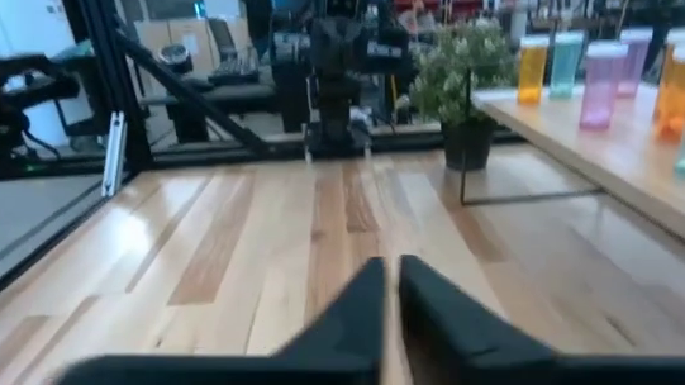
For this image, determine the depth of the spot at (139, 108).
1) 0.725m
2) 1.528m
1) 0.725m
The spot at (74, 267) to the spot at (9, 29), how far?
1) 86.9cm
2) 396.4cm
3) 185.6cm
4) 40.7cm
2) 396.4cm
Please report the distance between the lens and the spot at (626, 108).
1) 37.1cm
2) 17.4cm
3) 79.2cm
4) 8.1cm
1) 37.1cm
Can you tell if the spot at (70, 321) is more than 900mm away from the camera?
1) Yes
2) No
2) No
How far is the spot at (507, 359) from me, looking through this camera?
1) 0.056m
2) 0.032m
1) 0.056m
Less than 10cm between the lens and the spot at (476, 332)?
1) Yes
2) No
1) Yes
